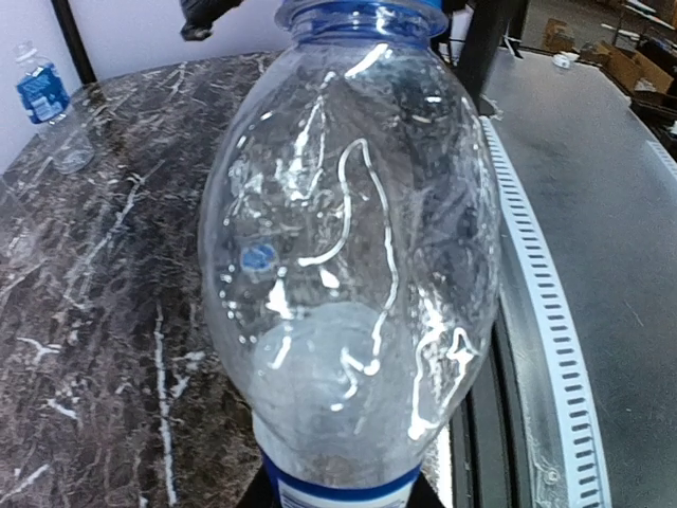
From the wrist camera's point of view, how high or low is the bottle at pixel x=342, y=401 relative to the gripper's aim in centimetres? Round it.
Up 5cm
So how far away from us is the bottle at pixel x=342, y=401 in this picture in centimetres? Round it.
5cm
